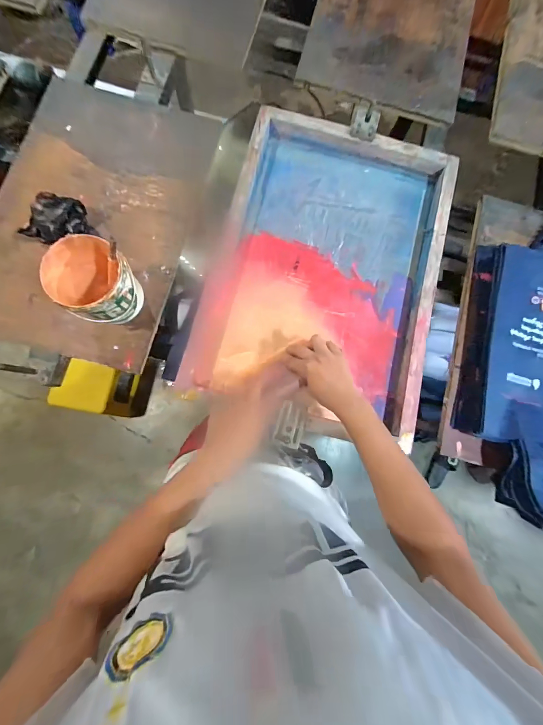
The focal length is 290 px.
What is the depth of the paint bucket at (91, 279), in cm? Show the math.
Edge pixels: (40, 283), (140, 283)
Real size ~ 18.0 cm
Apparent size = 140 - 40 = 100 px
Depth = focal length * real size / apparent size = 290 * 18.0 / 100 = 52.2 cm
